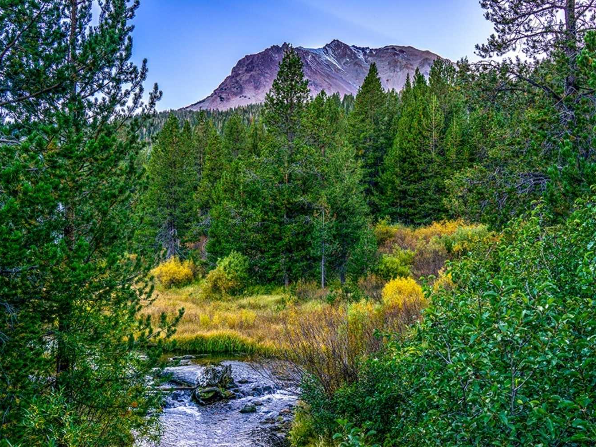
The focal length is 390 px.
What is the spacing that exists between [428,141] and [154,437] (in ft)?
92.0

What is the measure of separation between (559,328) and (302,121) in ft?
59.9

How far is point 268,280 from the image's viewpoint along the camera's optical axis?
2104 centimetres

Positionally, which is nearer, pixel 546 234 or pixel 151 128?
pixel 546 234

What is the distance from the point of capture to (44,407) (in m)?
4.39

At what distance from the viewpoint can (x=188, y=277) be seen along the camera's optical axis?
25.0 m

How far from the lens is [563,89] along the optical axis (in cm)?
888

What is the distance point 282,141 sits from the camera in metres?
19.7

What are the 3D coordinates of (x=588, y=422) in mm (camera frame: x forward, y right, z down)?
(1865, 1419, 971)

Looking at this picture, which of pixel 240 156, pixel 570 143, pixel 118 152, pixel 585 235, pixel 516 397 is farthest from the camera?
pixel 240 156

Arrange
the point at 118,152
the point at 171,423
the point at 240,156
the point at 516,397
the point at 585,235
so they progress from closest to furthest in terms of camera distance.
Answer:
the point at 516,397 < the point at 585,235 < the point at 118,152 < the point at 171,423 < the point at 240,156

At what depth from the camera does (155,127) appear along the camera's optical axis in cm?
702

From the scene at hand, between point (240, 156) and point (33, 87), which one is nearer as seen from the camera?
point (33, 87)

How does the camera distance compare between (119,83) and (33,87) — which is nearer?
(33,87)

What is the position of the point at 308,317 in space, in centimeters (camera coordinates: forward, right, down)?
(1021, 27, 245)

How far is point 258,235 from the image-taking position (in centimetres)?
2032

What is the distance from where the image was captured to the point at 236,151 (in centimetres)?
3878

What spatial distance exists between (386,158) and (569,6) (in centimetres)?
2220

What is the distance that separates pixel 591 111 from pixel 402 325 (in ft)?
19.6

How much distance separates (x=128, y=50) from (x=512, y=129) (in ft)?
29.1

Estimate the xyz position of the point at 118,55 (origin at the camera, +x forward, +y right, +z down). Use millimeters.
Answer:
(5923, -2690, -2517)

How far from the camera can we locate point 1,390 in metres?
4.38

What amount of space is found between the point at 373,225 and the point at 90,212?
75.0ft
